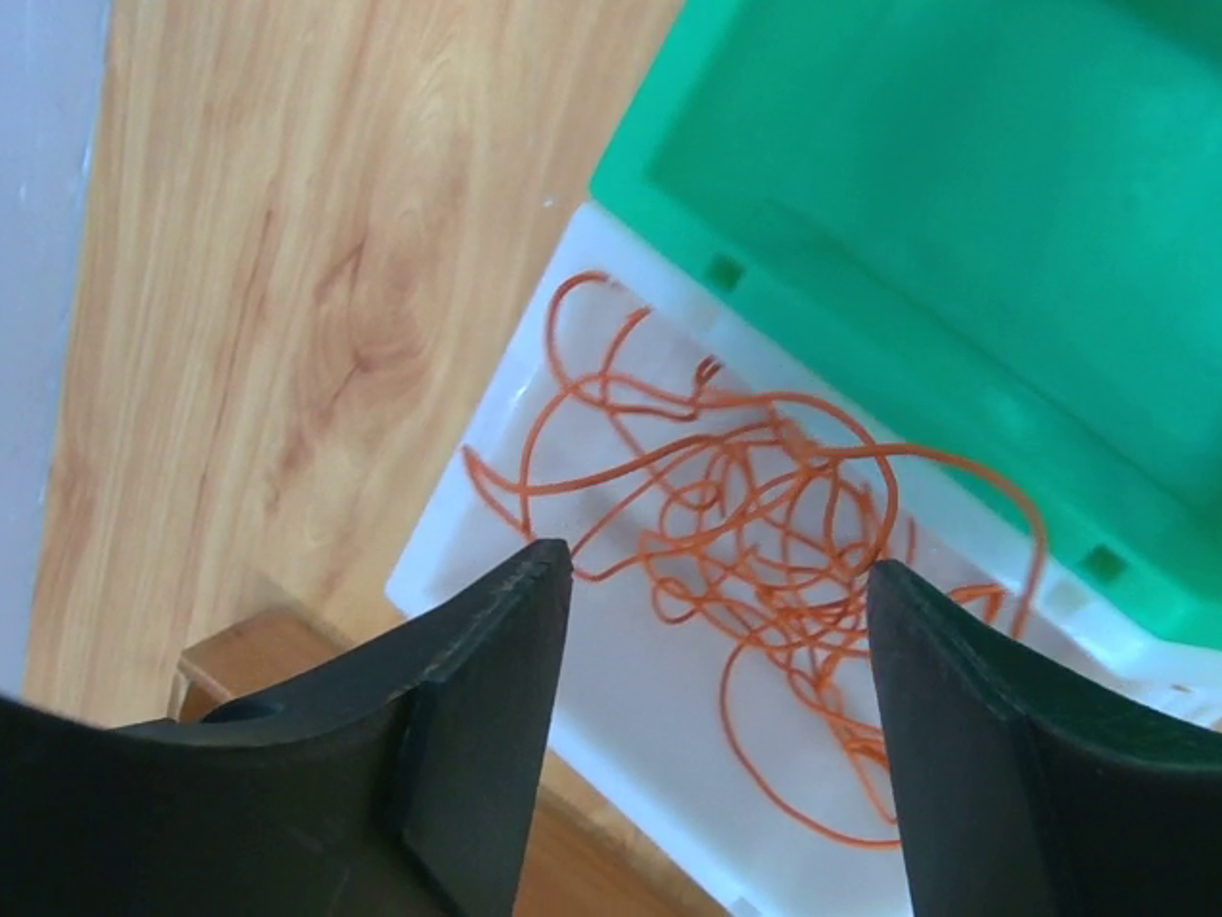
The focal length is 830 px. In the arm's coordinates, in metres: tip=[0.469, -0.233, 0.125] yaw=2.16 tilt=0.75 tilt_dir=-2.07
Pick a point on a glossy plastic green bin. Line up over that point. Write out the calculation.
Glossy plastic green bin: pixel (1109, 225)
Going straight down, the gripper lands at: (862, 460)
Offset right in the image: about 0.058 m
Offset up in the image: about 0.066 m
Image right, in the arm's axes = (cos(yaw), sin(yaw)) = (cos(2.16), sin(2.16)) = (-0.556, 0.831)
Image up, in the arm's axes = (-sin(yaw), cos(yaw)) = (-0.831, -0.556)
Move = offset right * image right + offset up * image up = 0.058 * (-0.556, 0.831) + 0.066 * (-0.831, -0.556) = (-0.087, 0.012) m
New position = tip + move = (0.469, -0.233) + (-0.087, 0.012) = (0.382, -0.221) m
Distance to move = sqrt((-0.087)^2 + 0.012^2) = 0.088 m
Lined up to begin with (within 0.02 m)? 0.088 >= 0.02, so no
